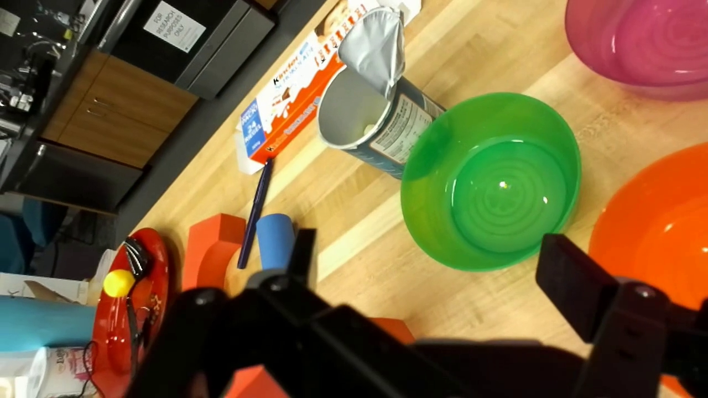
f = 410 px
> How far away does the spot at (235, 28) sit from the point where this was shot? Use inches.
Maybe 106.5 inches.
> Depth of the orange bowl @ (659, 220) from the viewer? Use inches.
Looks like 8.8 inches.
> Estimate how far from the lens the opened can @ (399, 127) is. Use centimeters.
I'd estimate 29.2 centimeters.
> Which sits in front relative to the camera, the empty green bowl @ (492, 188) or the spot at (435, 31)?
The empty green bowl @ (492, 188) is closer.
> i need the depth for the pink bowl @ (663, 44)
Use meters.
It's roughly 0.254 meters from the lens.
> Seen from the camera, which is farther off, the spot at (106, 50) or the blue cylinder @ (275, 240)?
That would be the spot at (106, 50).
